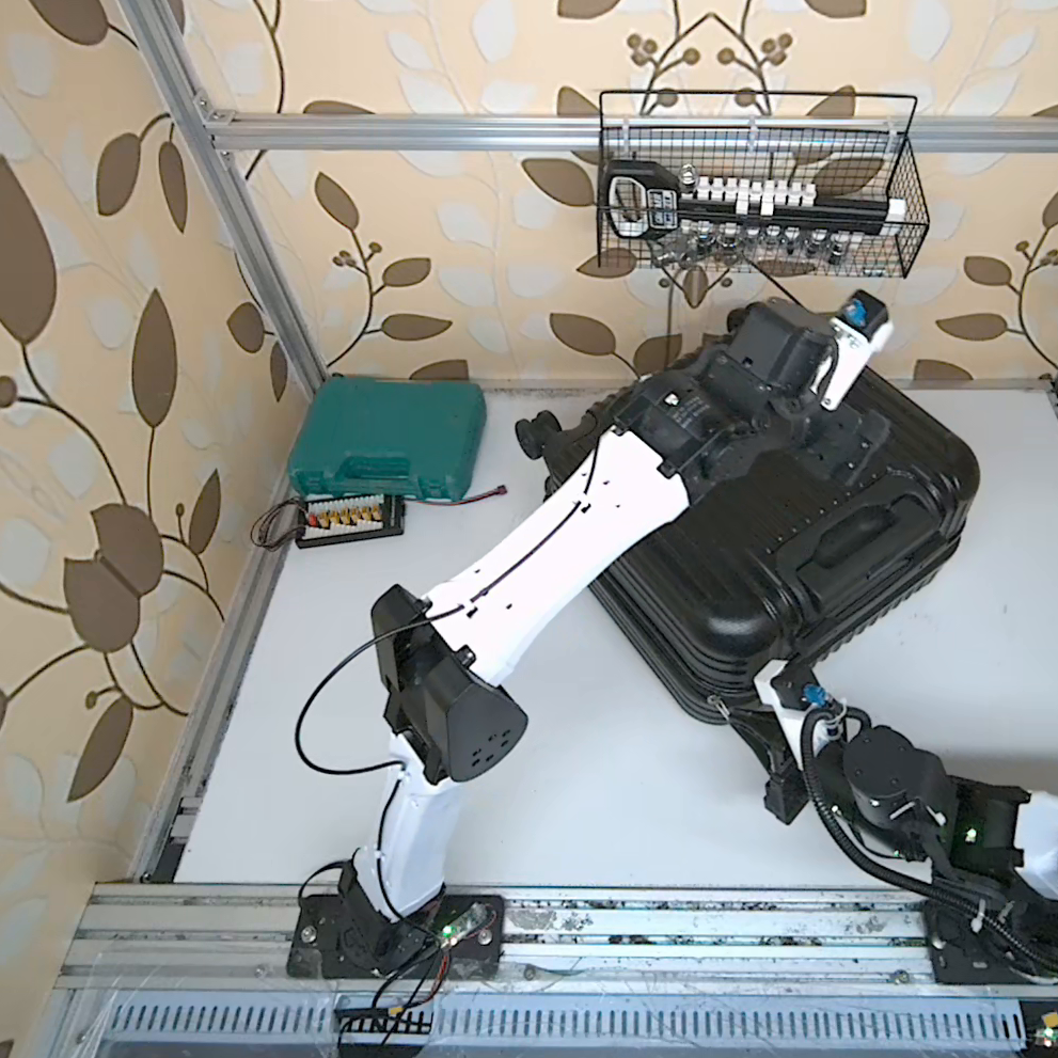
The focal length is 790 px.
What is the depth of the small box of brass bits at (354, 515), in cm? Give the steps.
Edge pixels: (302, 523), (406, 507)
Actual size ≈ 13.8 cm
Size in pixels = √((406 - 302)² + (523 - 507)²) = 105 px
Distance from the camera = focal length × actual size / size in pixels = 790 × 13.8 / 105 = 103.8 cm
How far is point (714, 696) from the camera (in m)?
0.805
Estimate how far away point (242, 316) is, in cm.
108.0
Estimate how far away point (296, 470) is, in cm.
107.1
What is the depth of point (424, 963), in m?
0.736
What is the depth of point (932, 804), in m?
0.583
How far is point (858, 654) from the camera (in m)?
0.932
